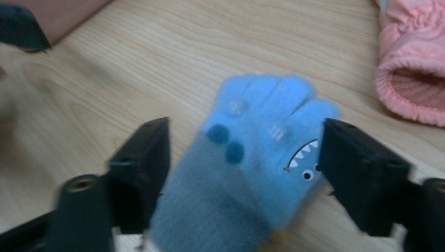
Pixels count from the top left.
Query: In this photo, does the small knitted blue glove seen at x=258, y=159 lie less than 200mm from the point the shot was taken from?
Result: Yes.
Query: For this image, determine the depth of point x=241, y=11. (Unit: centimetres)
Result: It's roughly 23.1cm from the lens.
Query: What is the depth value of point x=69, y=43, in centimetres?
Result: Depth: 24.2cm.
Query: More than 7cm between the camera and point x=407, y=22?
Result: Yes.
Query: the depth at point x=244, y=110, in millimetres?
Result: Around 159mm.
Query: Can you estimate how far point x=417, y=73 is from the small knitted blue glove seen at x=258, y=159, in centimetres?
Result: Around 10.0cm.
